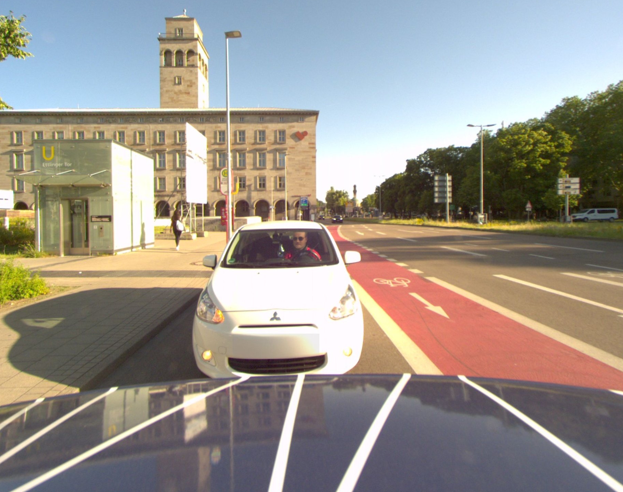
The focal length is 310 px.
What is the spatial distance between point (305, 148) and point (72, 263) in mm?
48349

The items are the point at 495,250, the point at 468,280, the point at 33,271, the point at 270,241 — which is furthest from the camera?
the point at 495,250

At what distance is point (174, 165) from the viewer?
53.8m

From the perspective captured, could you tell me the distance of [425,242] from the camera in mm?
16659

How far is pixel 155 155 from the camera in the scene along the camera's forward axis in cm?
5339

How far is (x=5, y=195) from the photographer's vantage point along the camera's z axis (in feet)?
144

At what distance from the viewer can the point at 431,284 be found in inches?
288

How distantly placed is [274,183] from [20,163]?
46.2 metres

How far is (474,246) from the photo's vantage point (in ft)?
47.3

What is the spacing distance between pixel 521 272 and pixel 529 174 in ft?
222

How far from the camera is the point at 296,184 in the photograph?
55206 millimetres

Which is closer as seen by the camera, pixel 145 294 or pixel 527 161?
pixel 145 294

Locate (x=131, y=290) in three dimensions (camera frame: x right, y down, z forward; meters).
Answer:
(-3.89, 0.93, 6.72)

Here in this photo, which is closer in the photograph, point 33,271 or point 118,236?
point 33,271

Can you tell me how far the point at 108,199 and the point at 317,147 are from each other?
4732cm

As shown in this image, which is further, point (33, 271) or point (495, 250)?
point (495, 250)

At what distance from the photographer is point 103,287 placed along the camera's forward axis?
22.9 ft

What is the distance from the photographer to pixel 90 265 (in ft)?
32.1

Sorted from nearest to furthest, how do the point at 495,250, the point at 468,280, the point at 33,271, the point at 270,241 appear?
the point at 270,241 → the point at 468,280 → the point at 33,271 → the point at 495,250

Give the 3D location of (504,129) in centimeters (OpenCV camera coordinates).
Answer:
(4863, -2977, 7822)

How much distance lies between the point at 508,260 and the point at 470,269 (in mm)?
2380

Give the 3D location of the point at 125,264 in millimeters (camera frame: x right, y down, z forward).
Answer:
(-6080, 570, 10054)

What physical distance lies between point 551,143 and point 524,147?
4.11 meters
